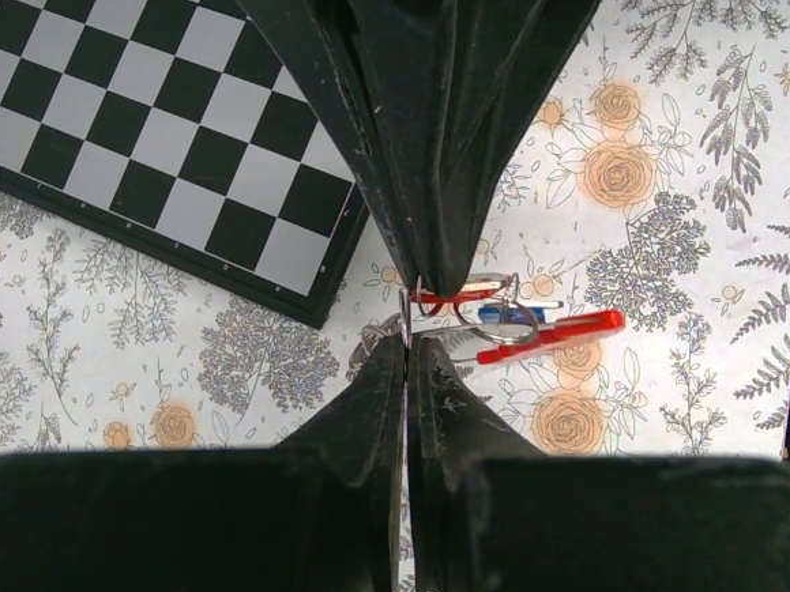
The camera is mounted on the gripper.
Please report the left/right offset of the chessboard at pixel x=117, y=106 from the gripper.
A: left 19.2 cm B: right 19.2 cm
A: left 19.2 cm
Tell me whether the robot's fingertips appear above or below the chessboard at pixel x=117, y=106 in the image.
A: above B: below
B: below
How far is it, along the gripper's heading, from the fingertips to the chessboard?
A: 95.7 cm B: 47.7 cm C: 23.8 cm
C: 23.8 cm
